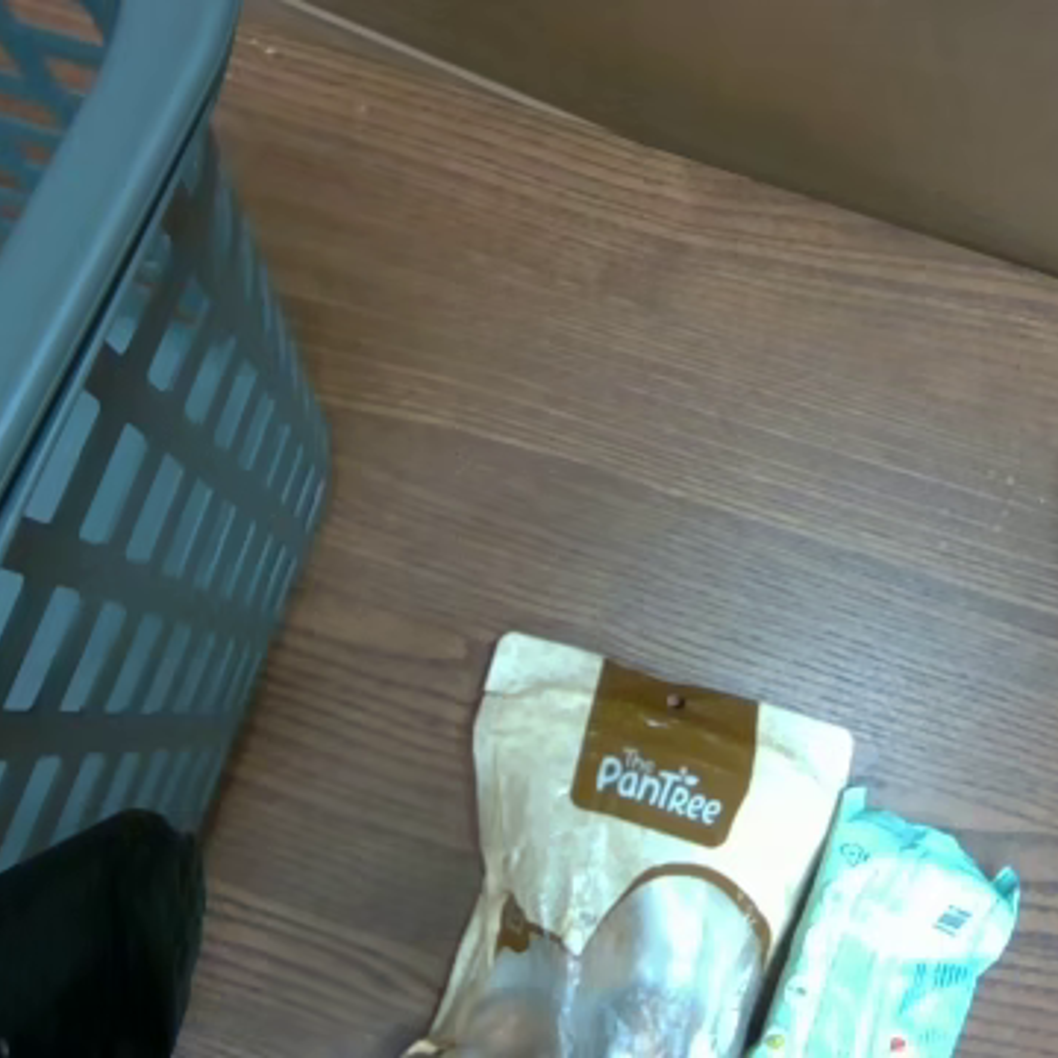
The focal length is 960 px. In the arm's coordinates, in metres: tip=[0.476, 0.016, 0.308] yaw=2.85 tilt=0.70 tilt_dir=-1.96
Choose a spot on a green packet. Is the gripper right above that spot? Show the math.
Green packet: pixel (909, 921)
Going straight down, the gripper lands at: (579, 794)
Error right in the image ≈ 0.131 m
Error up in the image ≈ -0.047 m
Image right, in the arm's axes = (cos(yaw), sin(yaw)) = (cos(2.85), sin(2.85)) = (-0.958, 0.287)
Image up, in the arm's axes = (-sin(yaw), cos(yaw)) = (-0.287, -0.958)
Move = error right × image right + error up × image up = 0.131 × (-0.958, 0.287) + (-0.047) × (-0.287, -0.958) = (-0.112, 0.083) m
Goal = tip + move = (0.476, 0.016) + (-0.112, 0.083) = (0.364, 0.099) m
Length of the move = √((-0.112)² + 0.083²) = 0.139 m
Lined up (within 0.02 m)? 0.139 ≥ 0.02, so no
